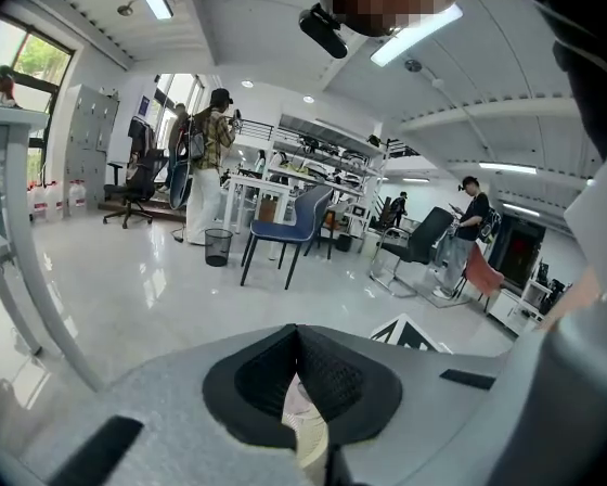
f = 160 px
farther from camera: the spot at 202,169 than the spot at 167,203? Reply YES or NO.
NO
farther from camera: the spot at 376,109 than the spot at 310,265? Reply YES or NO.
YES
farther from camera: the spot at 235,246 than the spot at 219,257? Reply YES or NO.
YES
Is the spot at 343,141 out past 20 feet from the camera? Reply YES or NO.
NO
